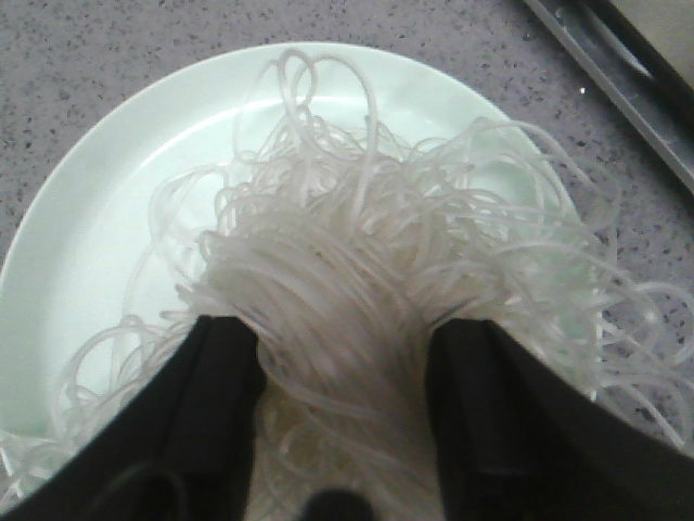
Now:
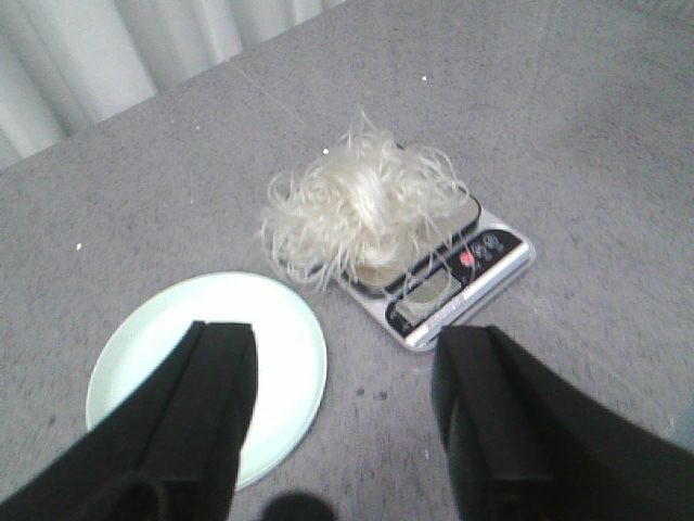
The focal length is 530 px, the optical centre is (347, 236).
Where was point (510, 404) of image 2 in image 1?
on the gripper
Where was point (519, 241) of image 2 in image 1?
out of view
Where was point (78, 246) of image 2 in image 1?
out of view
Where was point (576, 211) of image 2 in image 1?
out of view
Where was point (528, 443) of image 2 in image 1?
on the gripper
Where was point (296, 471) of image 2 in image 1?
out of view
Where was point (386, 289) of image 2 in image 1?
out of view
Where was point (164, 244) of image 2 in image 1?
out of view
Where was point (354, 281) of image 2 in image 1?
out of view
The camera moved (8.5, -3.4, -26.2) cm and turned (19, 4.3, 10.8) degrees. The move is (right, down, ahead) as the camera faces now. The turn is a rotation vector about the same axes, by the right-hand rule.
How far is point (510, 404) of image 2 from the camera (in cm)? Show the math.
In image 1: it moves with the camera, so can't triangulate
Estimated depth ~ 8.9 cm
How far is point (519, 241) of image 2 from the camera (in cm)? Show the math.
In image 1: out of view, so can't triangulate
Estimated depth ~ 45.6 cm
